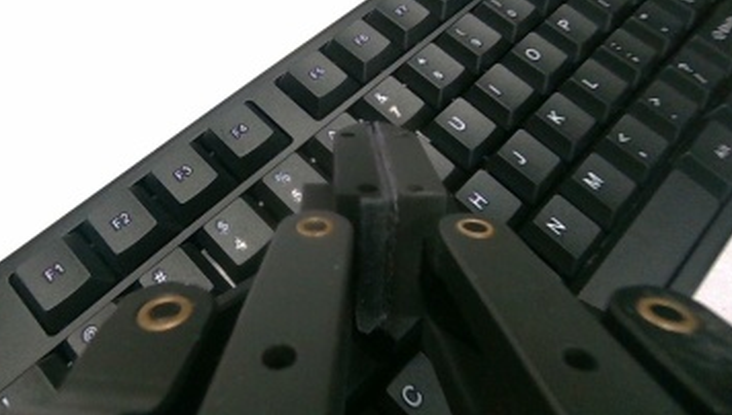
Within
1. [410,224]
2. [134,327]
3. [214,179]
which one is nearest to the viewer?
[134,327]

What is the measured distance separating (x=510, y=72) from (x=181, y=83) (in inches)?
4.22

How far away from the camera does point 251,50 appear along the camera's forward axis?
0.158 metres

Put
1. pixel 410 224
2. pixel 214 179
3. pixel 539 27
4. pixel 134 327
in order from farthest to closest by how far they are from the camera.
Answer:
1. pixel 539 27
2. pixel 214 179
3. pixel 410 224
4. pixel 134 327

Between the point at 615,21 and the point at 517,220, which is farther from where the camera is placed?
the point at 615,21

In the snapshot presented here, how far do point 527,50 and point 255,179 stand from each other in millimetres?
92

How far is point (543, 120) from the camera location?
130mm

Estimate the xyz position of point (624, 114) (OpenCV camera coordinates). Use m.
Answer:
(0.077, -0.028, 0.137)

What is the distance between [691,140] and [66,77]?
0.199 meters

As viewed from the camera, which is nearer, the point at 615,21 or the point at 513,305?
the point at 513,305

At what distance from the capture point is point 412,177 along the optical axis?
0.086 m

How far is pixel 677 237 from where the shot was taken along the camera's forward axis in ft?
0.400

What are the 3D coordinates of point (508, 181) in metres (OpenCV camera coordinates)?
(0.038, -0.007, 0.123)

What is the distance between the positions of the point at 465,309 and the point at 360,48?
0.302ft

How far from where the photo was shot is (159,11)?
0.162m

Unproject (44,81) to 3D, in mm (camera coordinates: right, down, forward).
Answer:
(-109, -43, 144)

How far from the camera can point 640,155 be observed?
129mm

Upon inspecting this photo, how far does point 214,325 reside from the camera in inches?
2.46

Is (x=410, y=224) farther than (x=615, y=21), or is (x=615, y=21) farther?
(x=615, y=21)

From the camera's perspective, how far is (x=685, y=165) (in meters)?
0.131

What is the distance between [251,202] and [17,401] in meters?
0.065

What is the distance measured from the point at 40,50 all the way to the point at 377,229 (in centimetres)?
14.7

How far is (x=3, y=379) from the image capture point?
0.301 feet
